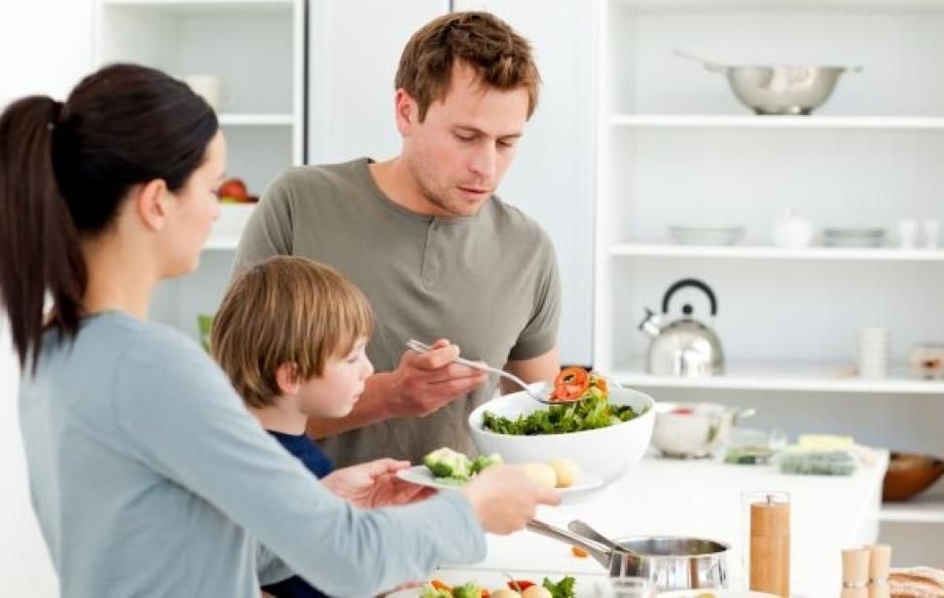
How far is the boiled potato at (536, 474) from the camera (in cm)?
192.8
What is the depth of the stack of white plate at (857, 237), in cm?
443.0
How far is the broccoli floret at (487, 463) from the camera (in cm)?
207.2
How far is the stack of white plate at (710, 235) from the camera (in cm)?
446.1
